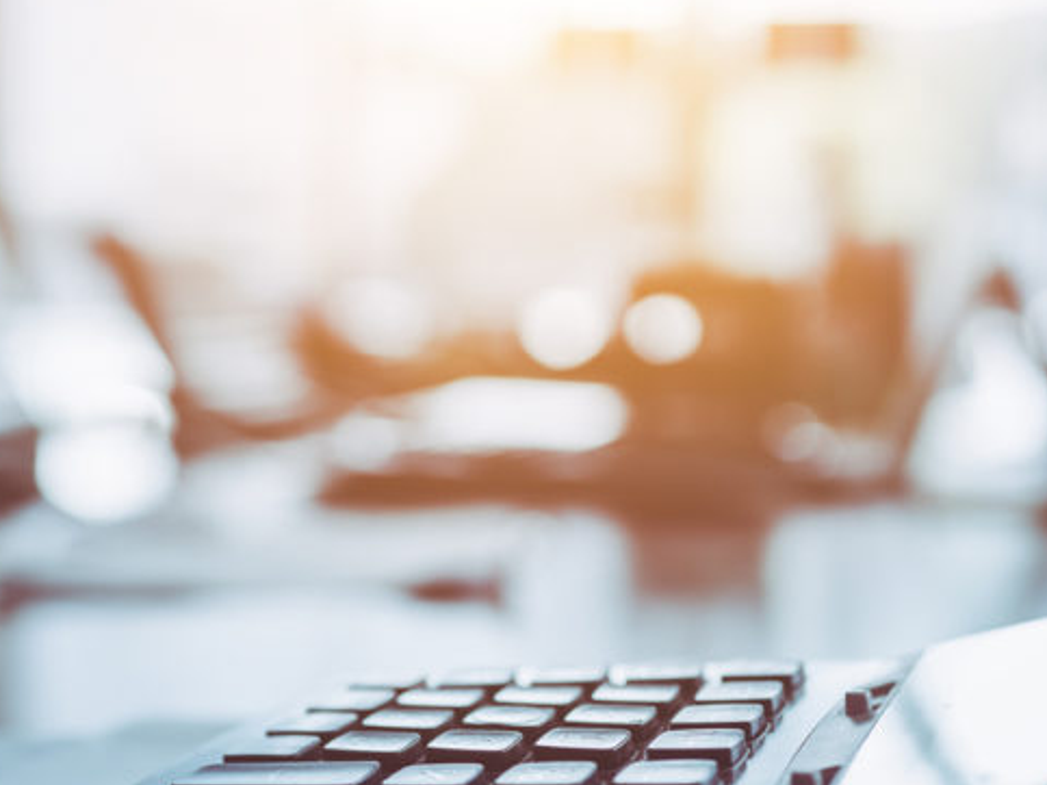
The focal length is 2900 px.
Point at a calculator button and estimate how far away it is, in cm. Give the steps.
Location: (278, 777)
Opposite edges: (174, 783), (419, 738)
Size in pixels = sqrt((419 - 174)^2 + (783 - 738)^2) = 249 px
Real size ≈ 2.8 cm
Distance = focal length * real size / size in pixels = 2900 * 2.8 / 249 = 32.6 cm
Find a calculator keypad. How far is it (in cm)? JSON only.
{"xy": [484, 762], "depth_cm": 32.9}
